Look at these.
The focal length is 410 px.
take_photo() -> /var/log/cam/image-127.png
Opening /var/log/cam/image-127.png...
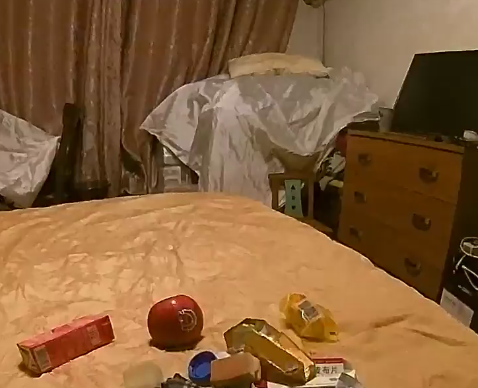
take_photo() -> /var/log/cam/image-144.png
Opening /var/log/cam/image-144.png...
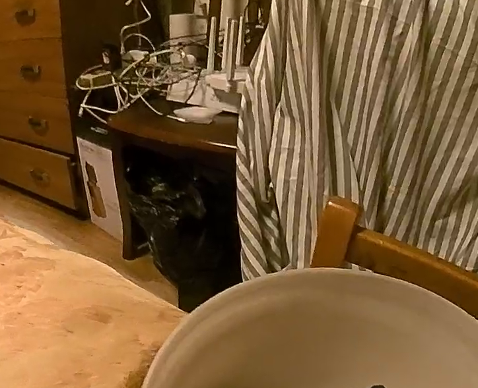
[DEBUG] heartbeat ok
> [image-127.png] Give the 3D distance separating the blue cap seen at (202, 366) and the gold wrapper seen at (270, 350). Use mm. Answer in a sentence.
The distance from the blue cap seen at (202, 366) to the gold wrapper seen at (270, 350) is 88mm.
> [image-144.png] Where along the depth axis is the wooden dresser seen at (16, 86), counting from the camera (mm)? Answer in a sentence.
From the lens, the wooden dresser seen at (16, 86) is about 1167mm away.
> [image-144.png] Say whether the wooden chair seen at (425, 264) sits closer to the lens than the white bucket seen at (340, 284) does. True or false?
false
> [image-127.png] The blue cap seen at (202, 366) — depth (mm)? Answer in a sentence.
From where the picture was taken, the blue cap seen at (202, 366) is about 452mm away.
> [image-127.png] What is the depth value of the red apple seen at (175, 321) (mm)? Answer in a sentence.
Judging by eye, the red apple seen at (175, 321) is 503mm from the camera.
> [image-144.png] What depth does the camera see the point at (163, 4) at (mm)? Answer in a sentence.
Measured from the camera, the point at (163, 4) is 1226mm away.
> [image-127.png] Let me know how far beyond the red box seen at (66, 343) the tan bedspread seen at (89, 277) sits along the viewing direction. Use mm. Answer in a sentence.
The tan bedspread seen at (89, 277) sits deeper in the scene than the red box seen at (66, 343), by 301mm.
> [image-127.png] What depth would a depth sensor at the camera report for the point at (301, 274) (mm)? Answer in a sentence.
Looking through the camera, the point at (301, 274) is about 801mm away.
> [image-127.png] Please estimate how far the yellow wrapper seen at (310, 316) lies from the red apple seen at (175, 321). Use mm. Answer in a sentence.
Measured in 3D, the distance from the yellow wrapper seen at (310, 316) to the red apple seen at (175, 321) is 190mm.
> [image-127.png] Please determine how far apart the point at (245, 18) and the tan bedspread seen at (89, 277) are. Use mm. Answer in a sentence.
The straight-line distance between the point at (245, 18) and the tan bedspread seen at (89, 277) is 2487mm.
